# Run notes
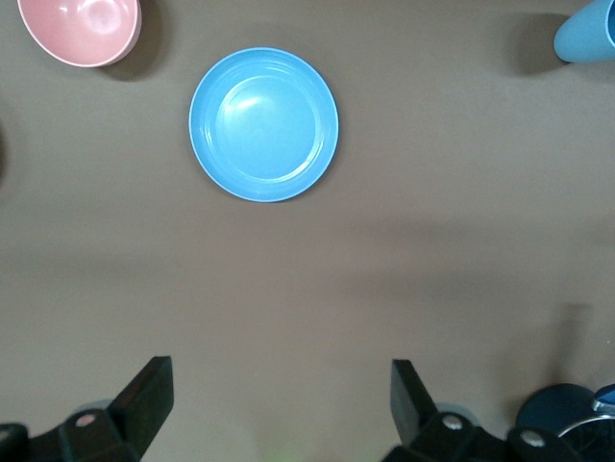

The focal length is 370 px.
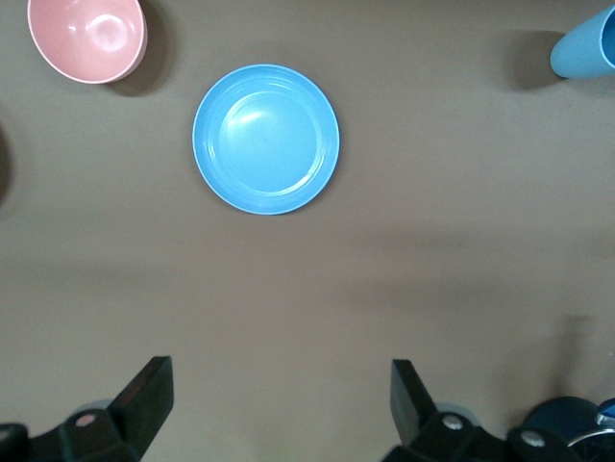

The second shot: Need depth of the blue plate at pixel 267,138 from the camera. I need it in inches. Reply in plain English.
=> The camera is separated from the blue plate at pixel 267,138 by 20.6in.
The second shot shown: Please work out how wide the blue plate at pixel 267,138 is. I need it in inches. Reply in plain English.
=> The blue plate at pixel 267,138 measures 8.0in across.
